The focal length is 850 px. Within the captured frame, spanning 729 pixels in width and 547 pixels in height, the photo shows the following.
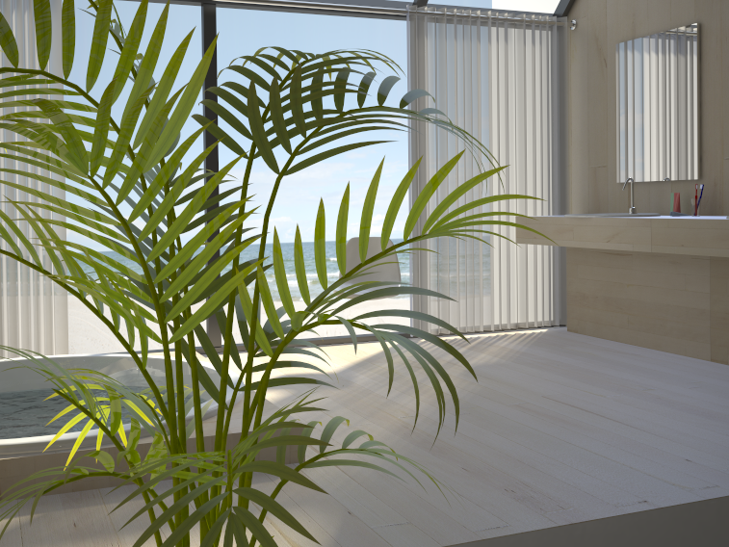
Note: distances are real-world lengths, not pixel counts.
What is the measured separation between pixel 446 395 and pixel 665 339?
1.73 m

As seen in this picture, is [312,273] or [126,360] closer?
[126,360]

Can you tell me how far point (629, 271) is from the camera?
17.2 feet

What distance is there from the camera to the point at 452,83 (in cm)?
541

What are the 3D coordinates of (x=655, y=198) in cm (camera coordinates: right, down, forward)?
(173, -45, 518)

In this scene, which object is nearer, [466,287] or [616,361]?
[616,361]

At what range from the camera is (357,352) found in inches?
198

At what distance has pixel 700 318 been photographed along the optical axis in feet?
15.6

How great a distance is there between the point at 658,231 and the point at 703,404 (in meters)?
1.05

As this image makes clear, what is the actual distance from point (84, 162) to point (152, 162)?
208 mm

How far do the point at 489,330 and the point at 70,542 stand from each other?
12.8ft

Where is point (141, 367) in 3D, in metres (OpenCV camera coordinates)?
(-0.32, 0.13, 1.20)

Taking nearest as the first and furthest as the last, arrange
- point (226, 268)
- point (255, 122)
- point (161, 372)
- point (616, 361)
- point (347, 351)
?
point (255, 122) < point (161, 372) < point (616, 361) < point (347, 351) < point (226, 268)

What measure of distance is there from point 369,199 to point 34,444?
6.02 ft

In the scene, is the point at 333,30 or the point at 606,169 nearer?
the point at 606,169

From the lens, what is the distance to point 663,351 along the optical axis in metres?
5.02

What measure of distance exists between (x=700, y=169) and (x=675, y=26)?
0.85 metres

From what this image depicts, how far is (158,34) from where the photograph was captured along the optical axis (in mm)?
986

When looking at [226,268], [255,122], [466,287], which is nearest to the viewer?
[255,122]

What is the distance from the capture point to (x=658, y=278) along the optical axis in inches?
198

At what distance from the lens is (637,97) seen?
5.24 metres

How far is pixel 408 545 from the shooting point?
2225 millimetres

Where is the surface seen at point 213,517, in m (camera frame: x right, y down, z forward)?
(-0.23, 0.37, 1.32)
